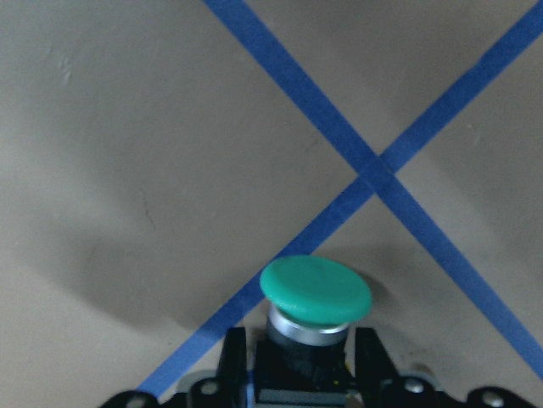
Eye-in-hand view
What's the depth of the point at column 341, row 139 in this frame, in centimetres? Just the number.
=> 14.7
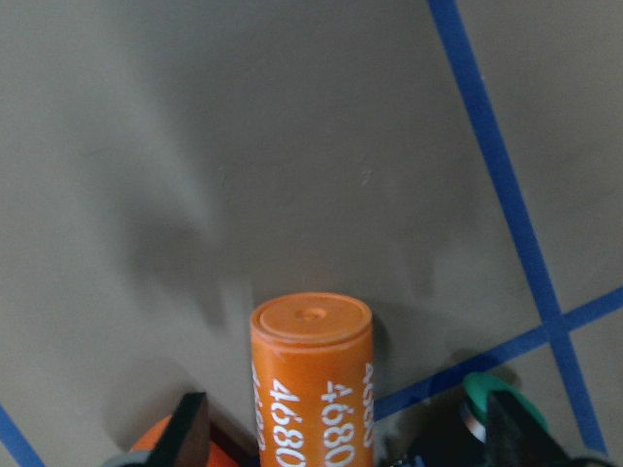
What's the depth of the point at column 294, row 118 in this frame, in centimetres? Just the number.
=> 18.0
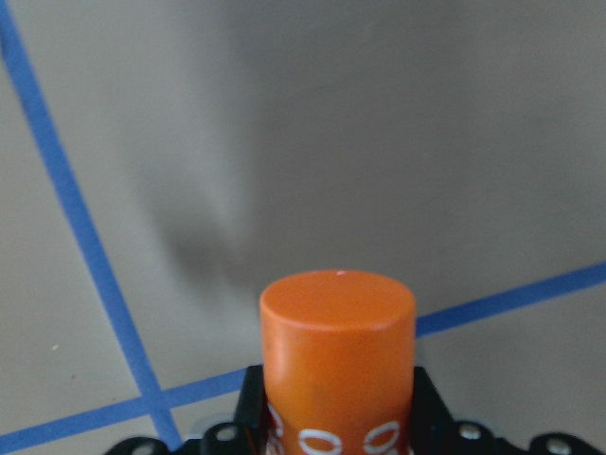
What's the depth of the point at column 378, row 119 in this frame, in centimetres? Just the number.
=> 18.0
